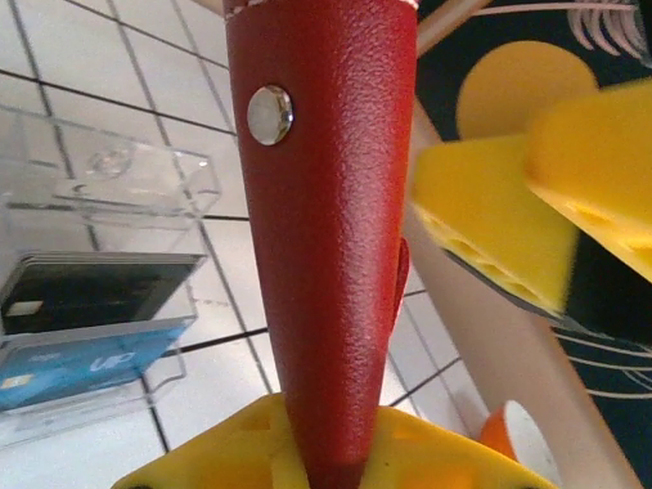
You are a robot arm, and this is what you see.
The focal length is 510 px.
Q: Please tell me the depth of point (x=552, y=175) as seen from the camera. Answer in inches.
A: 3.5 inches
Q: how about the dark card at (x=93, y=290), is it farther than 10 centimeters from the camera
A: yes
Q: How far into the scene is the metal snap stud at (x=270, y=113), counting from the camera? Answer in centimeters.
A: 5.8 centimeters
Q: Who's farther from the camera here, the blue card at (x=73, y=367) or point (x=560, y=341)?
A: point (x=560, y=341)
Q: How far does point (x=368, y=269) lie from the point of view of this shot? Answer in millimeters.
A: 62 millimeters
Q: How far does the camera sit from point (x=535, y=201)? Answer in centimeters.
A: 14.2 centimeters
